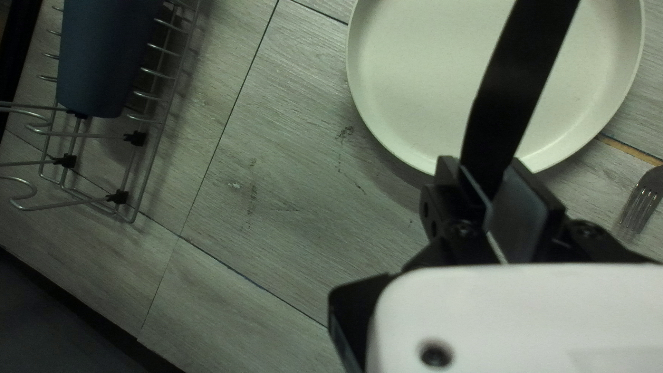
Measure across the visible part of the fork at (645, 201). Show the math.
Physical span ≈ 2.5 cm
Edges: (631, 193), (656, 208)
Span in pixels = √((656 − 631)² + (208 − 193)²) = 29 px
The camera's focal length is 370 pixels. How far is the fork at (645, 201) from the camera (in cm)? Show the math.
Distance = focal length × physical span ÷ span in pixels = 370 × 2.5 ÷ 29 = 31.9 cm
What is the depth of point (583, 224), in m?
0.119
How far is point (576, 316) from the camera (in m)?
0.070
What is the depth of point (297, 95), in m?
0.420
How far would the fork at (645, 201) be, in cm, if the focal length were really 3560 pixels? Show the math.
Distance = focal length × physical span ÷ span in pixels = 3560 × 2.5 ÷ 29 = 306.9 cm
